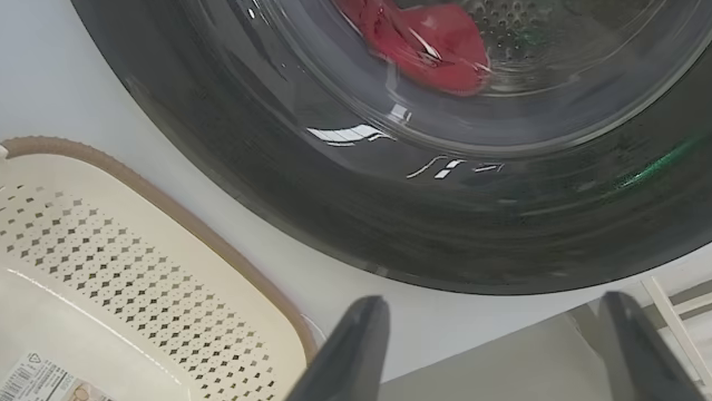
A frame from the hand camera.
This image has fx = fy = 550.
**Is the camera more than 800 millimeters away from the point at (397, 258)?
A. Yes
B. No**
B

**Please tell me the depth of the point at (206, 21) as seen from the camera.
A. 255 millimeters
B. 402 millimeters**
B

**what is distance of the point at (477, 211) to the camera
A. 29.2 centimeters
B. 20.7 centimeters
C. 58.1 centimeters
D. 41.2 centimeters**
D

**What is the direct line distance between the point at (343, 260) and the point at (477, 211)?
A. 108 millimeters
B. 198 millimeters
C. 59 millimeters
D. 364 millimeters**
A

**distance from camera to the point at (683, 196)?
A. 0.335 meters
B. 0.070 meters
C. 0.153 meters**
A

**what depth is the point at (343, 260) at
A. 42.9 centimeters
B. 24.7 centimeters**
A

